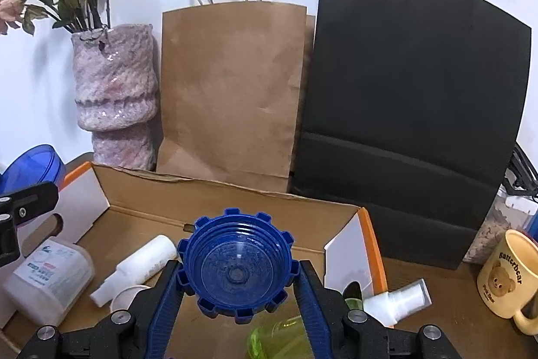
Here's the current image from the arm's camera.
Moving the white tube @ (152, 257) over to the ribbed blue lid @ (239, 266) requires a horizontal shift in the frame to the right.
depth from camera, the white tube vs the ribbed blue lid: farther
